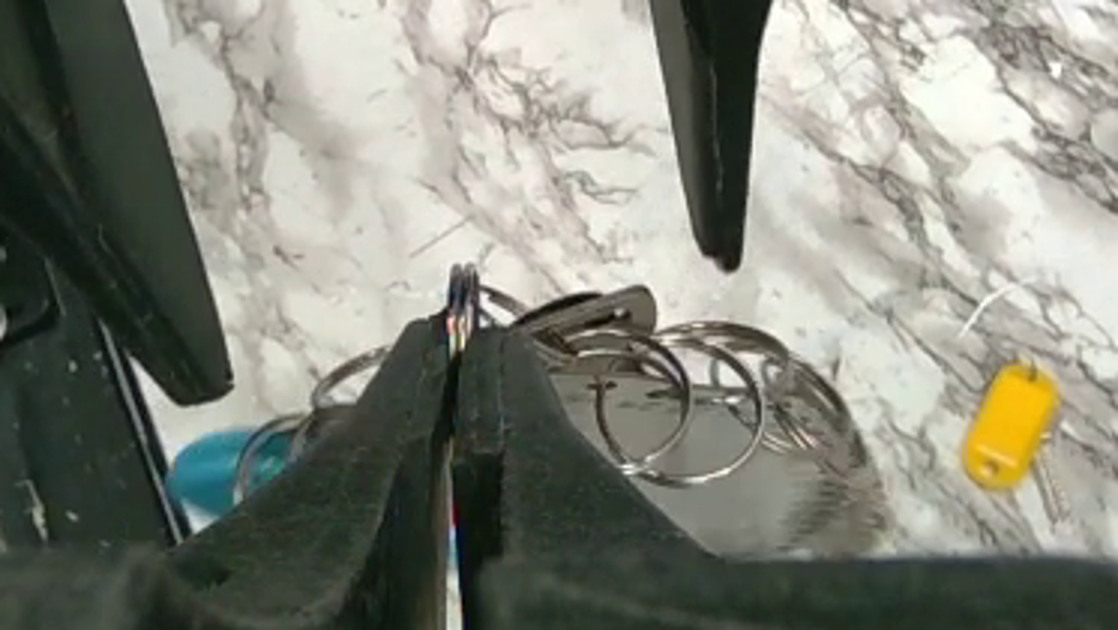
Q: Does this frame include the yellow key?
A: Yes
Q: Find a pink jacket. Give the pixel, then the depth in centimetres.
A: No pink jacket in this image
